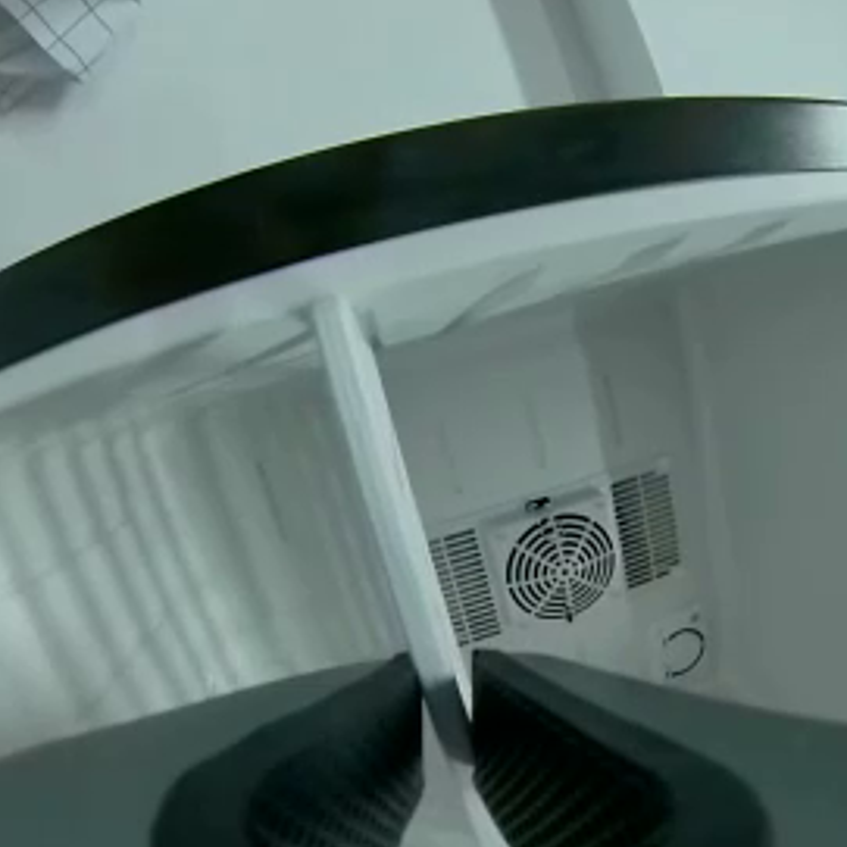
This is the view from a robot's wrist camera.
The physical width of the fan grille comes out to 8.4 centimeters.
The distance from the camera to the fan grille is 32.8 centimeters.
